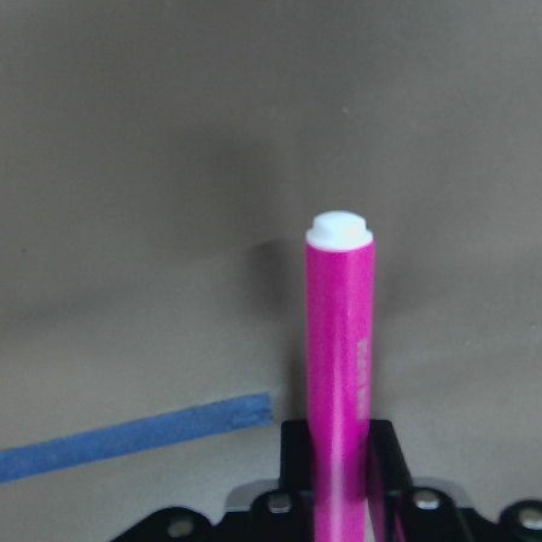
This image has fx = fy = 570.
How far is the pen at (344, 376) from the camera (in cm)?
14.0
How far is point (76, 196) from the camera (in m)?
0.14
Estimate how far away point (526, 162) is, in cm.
14.2
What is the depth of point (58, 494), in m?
0.17
